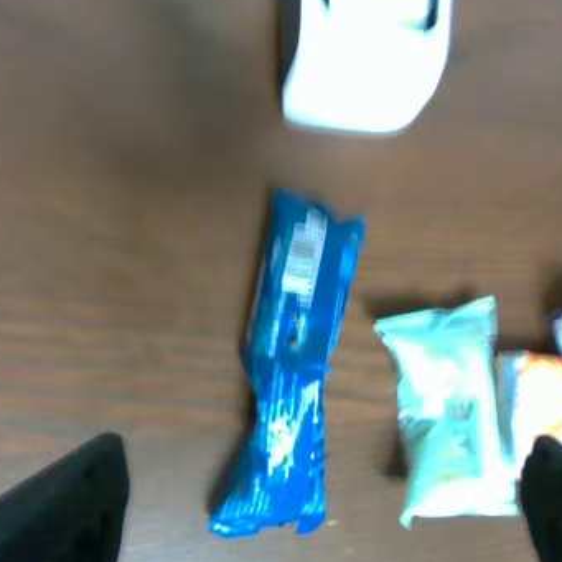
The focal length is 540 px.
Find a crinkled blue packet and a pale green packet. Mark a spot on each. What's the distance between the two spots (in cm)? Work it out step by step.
Crinkled blue packet: at (276, 493), depth ≈ 24.8 cm
Pale green packet: at (437, 340), depth ≈ 28.9 cm
Difference in the image plane ≈ 10.7 cm
Depth difference = 28.9 - 24.8 = 4.1 cm
Distance = √(difference in the image plane² + depth difference²) = √(10.7² + 4.1²) = 11.5 cm
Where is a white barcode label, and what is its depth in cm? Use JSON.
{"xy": [309, 231], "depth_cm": 28.5}
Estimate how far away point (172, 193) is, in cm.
29.1
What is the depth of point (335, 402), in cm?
30.2
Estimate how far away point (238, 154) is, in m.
0.31
